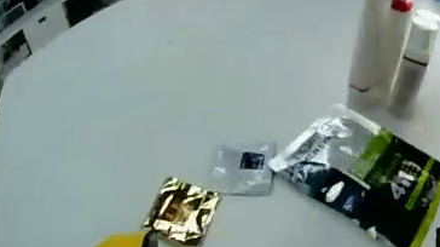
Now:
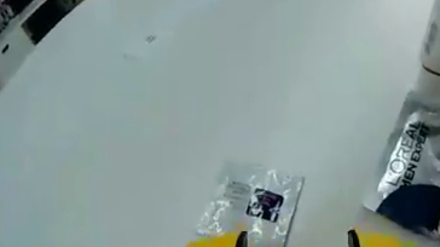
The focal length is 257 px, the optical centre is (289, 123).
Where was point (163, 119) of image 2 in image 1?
[164, 93]
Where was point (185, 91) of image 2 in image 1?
[184, 79]
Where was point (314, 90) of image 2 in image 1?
[268, 92]
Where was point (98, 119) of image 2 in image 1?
[119, 86]
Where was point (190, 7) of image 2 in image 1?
[206, 25]
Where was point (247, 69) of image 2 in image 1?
[228, 73]
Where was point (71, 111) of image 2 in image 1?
[99, 78]
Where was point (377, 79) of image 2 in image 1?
[317, 92]
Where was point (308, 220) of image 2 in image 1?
[231, 166]
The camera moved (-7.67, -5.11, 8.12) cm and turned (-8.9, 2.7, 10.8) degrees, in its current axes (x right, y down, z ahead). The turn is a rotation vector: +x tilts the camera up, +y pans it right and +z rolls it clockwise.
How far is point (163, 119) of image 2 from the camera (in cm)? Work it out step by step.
Same point in image 1: (164, 93)
Lens distortion: too large to triangulate
Depth ≈ 22.8 cm
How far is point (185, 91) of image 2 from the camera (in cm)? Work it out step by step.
Same point in image 1: (184, 79)
Lens distortion: too large to triangulate
Depth ≈ 24.7 cm
